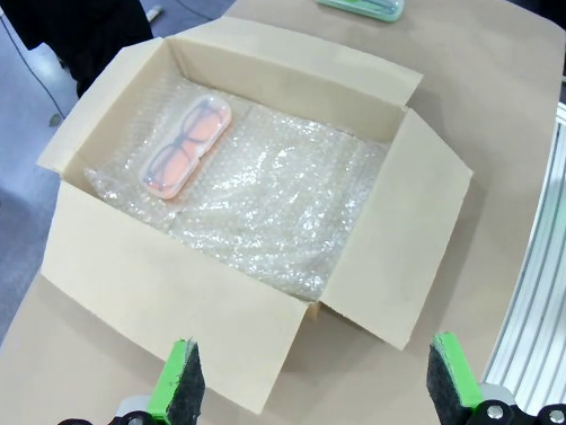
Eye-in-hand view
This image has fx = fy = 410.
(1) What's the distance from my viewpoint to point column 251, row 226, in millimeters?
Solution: 501 mm, roughly.
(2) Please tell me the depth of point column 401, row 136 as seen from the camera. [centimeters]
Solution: 43.0 cm, roughly.
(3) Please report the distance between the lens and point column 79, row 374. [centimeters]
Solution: Maybe 45.9 cm.
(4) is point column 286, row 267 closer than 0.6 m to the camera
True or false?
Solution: true
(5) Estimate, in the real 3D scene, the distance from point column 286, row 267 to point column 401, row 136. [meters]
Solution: Approximately 0.198 m.
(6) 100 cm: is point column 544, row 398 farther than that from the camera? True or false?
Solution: false
